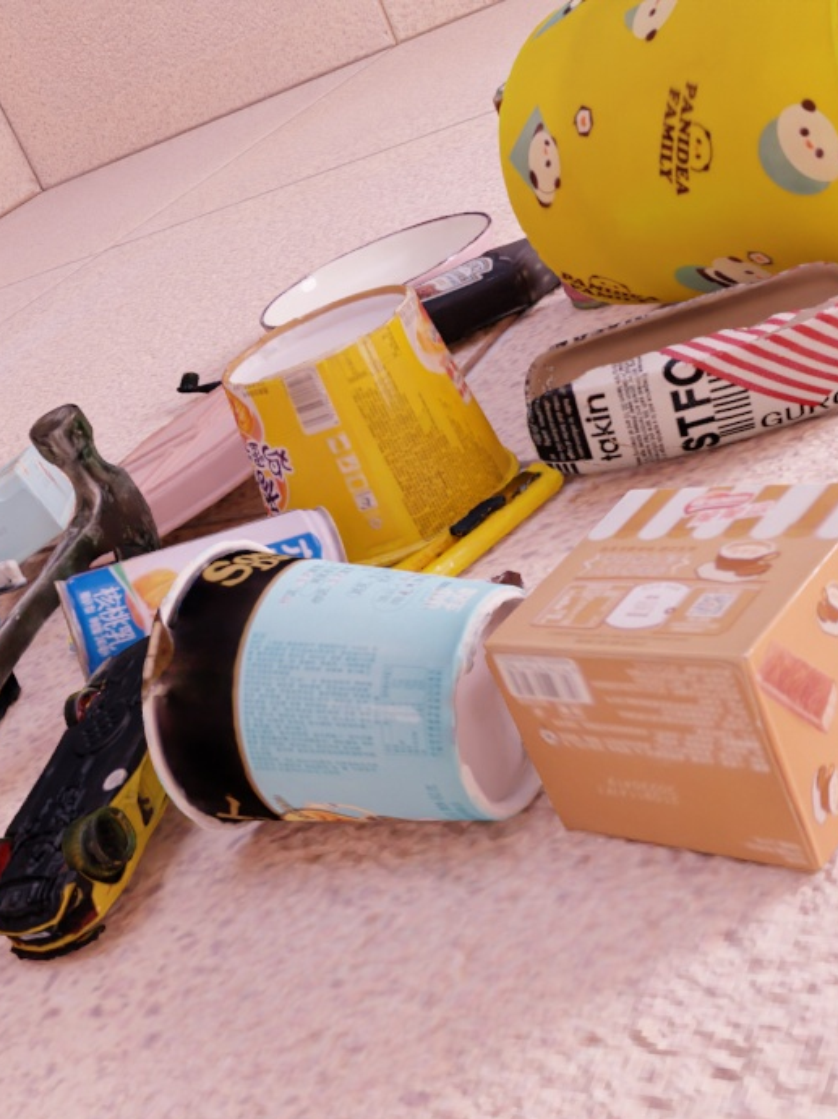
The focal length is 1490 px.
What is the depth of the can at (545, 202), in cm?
93.3
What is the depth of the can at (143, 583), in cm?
71.2
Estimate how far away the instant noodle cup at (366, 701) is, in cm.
53.1
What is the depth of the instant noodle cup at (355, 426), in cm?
77.7
